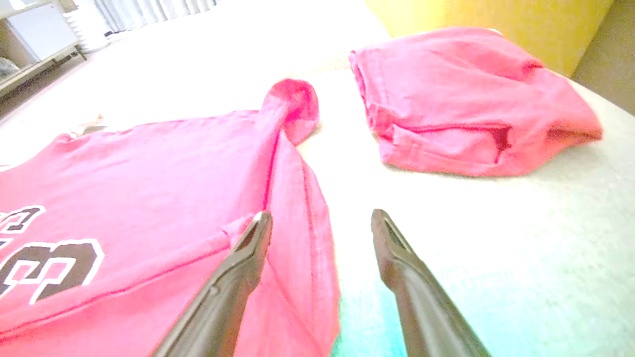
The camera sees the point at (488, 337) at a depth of 9.8 cm.
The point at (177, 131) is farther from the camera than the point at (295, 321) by 11.8 cm.
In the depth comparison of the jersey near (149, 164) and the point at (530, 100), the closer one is the point at (530, 100).
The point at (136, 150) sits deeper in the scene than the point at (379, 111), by 4.1 cm.
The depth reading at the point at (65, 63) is 225.7 cm.
